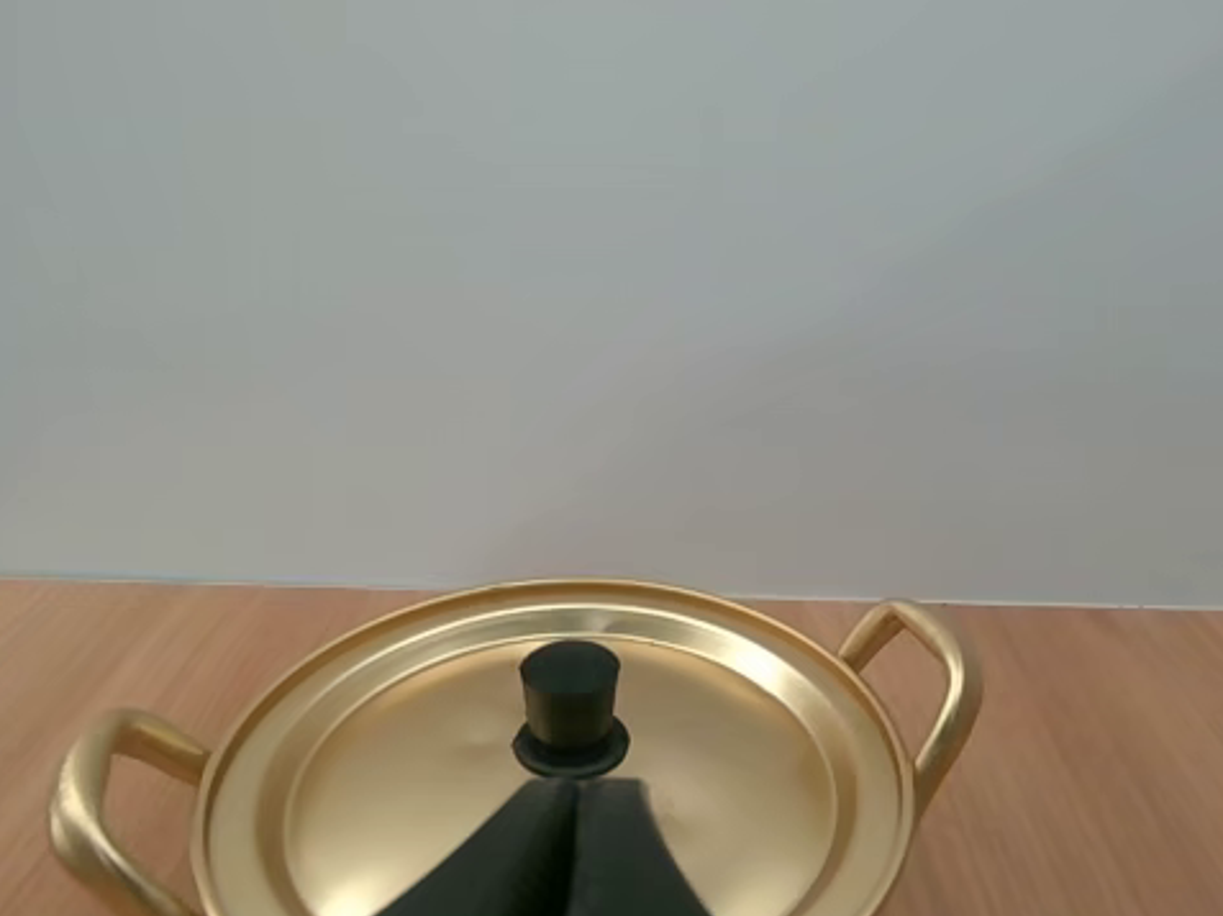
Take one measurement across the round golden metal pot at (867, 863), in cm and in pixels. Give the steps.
True size ~ 19.3 cm
Edges: (57, 785), (942, 781)
Size in pixels = sqrt((942 - 57)**2 + (785 - 781)**2) = 885 px
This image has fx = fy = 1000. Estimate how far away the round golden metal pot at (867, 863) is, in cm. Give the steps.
Distance = focal length * true size / size in pixels = 1000 * 19.3 / 885 = 21.8 cm
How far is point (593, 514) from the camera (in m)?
0.43
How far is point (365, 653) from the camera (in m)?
0.28
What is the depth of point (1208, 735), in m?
0.37
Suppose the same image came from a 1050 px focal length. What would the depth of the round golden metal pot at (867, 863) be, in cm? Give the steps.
Distance = focal length * true size / size in pixels = 1050 * 19.3 / 885 = 22.9 cm
